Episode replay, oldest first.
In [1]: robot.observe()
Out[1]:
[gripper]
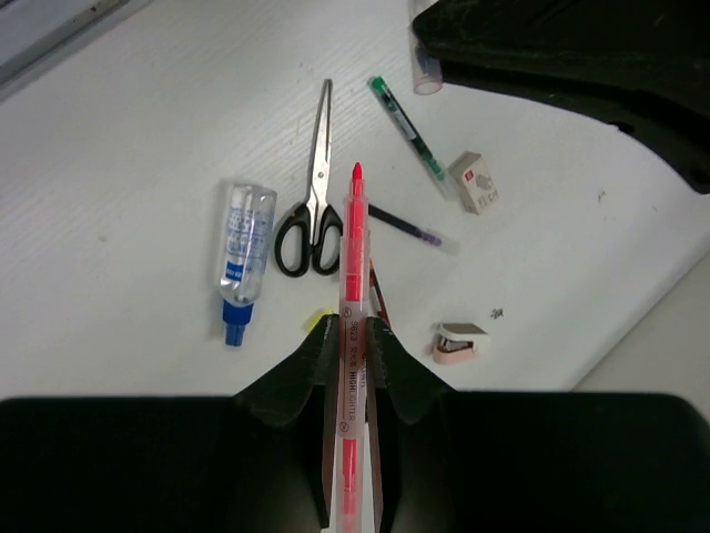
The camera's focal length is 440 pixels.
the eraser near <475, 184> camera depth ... 41.3 centimeters
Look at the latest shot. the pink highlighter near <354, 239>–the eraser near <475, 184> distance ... 30.2 centimeters
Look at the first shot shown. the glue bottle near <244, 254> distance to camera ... 31.5 centimeters
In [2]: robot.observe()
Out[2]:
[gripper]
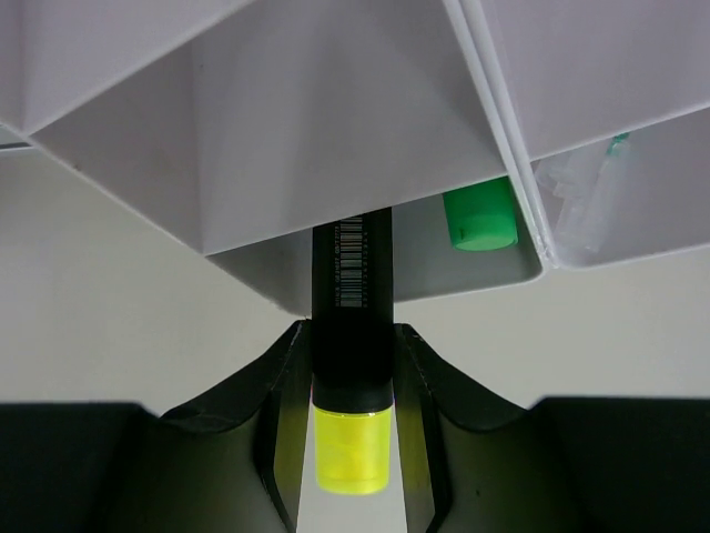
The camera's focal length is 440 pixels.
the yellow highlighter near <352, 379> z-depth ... 13.3 centimeters
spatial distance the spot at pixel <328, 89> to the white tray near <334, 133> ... 1.3 centimeters
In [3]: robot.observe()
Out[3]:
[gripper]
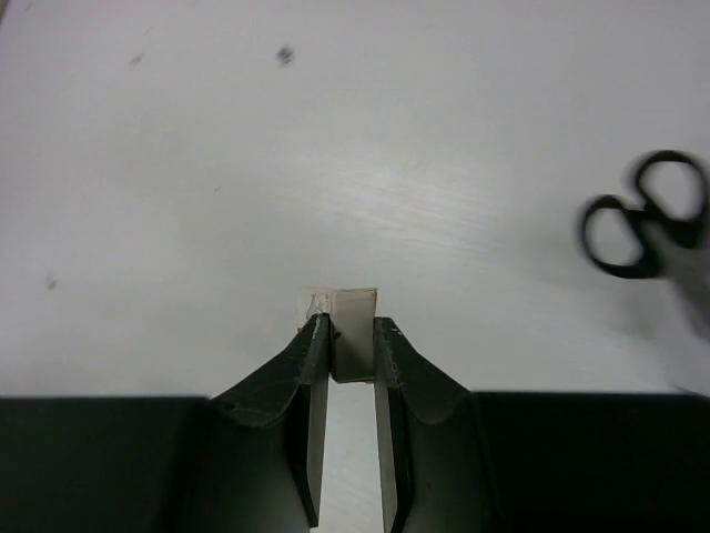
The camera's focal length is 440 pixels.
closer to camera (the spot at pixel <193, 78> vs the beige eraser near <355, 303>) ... The beige eraser near <355, 303>
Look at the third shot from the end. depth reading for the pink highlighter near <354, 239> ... 14.2 centimeters
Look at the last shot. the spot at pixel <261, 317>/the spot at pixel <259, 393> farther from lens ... The spot at pixel <261, 317>
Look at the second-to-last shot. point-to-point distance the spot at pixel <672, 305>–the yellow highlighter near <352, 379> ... 38.5 centimeters
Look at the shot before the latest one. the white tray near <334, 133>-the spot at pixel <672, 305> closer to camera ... The white tray near <334, 133>
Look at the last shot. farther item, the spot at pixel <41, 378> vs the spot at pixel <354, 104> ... The spot at pixel <41, 378>
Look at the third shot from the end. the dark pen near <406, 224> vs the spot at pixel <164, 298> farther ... The dark pen near <406, 224>
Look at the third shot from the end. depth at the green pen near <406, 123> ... 36.3 centimeters
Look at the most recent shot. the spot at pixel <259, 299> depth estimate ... 38.6 centimeters
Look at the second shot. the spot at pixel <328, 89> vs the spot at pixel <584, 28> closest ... The spot at pixel <584, 28>
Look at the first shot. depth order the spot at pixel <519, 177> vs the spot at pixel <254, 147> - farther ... The spot at pixel <519, 177>
